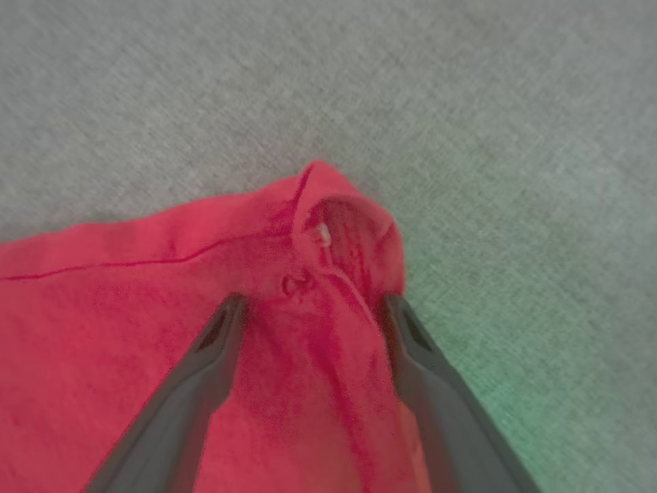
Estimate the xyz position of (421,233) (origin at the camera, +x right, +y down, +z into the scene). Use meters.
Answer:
(0.028, -0.004, 0.105)

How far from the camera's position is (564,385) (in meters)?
0.105

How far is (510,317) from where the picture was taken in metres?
0.105

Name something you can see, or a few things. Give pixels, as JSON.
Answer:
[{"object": "garment", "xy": [74, 329]}]

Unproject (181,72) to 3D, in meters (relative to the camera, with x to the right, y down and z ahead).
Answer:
(-0.047, -0.056, 0.104)

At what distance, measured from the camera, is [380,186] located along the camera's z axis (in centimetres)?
10.5

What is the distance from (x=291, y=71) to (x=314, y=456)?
0.391ft

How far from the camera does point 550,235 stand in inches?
4.09

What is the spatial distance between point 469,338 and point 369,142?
0.221 feet

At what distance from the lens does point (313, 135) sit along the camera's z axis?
4.12 inches

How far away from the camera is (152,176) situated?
107 mm

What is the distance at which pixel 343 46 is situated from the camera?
0.338ft

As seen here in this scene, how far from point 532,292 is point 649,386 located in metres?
0.045

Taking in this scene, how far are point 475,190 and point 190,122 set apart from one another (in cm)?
9.2

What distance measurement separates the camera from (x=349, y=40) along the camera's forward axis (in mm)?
103
